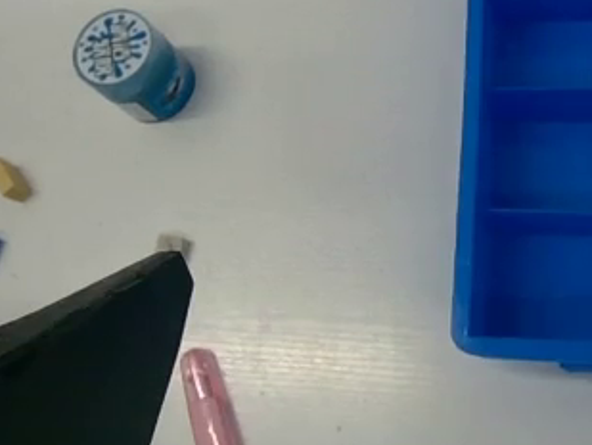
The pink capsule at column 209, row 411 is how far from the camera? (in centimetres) 54.6 cm
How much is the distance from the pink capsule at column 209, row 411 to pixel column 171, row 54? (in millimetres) 263 mm
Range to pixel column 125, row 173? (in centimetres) 61.9 cm
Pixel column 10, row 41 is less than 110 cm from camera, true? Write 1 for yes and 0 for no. 1
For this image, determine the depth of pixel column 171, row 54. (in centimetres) 58.6 cm
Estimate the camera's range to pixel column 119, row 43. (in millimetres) 565 mm
